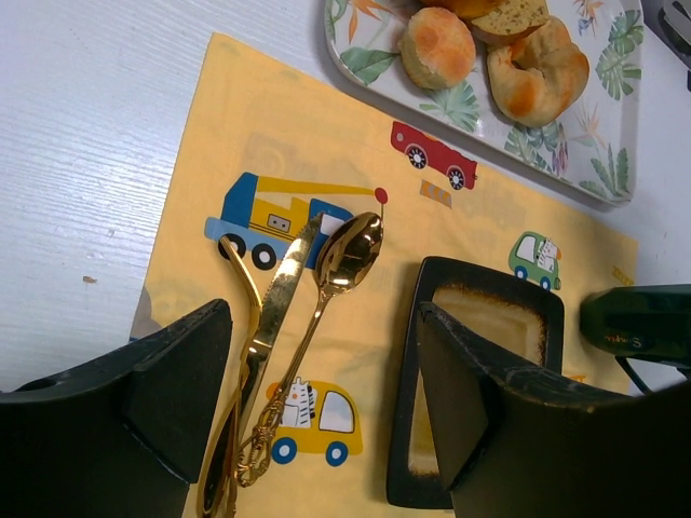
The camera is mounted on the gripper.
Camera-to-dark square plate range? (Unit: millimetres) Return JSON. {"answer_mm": 321}
